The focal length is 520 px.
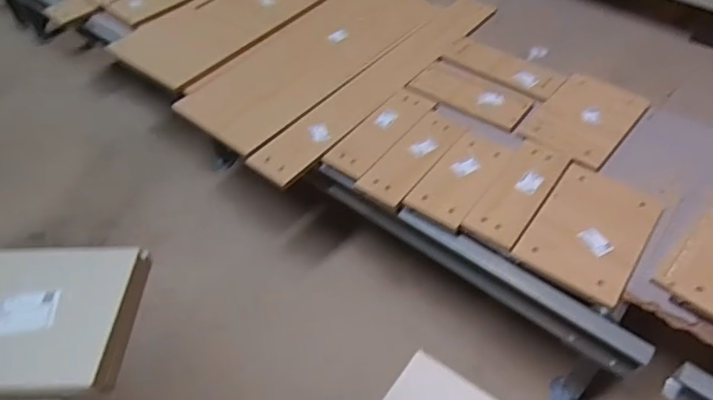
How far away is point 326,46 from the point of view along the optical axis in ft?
5.25

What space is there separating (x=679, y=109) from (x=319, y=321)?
1.55m

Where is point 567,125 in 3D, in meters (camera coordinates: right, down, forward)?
(0.509, -0.180, 1.253)

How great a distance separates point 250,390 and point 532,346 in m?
0.74

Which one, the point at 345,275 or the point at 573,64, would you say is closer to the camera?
the point at 345,275

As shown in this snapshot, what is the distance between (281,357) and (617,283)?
0.88 metres

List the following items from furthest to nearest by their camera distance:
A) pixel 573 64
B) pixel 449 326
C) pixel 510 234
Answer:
1. pixel 573 64
2. pixel 449 326
3. pixel 510 234

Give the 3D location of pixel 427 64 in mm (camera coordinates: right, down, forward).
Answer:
(197, -379, 1447)

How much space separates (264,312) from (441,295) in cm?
49.6

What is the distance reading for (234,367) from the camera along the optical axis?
143.6cm

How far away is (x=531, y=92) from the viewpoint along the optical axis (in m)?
1.34

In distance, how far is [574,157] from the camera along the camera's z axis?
3.894 feet

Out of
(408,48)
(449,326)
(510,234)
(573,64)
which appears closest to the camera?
(510,234)

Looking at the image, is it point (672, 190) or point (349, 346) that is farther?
point (349, 346)

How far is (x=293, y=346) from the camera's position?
1451 mm

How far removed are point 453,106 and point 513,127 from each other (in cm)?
16.3

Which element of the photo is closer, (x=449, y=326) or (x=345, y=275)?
(x=449, y=326)

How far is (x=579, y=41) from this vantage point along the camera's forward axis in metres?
1.98

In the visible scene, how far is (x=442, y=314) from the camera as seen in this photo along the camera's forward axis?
1374 millimetres

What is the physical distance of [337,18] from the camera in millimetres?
1600

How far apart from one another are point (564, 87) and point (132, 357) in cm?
134.5

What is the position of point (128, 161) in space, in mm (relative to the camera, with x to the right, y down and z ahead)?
(-789, -133, 1822)

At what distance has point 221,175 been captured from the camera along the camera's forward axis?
5.132ft
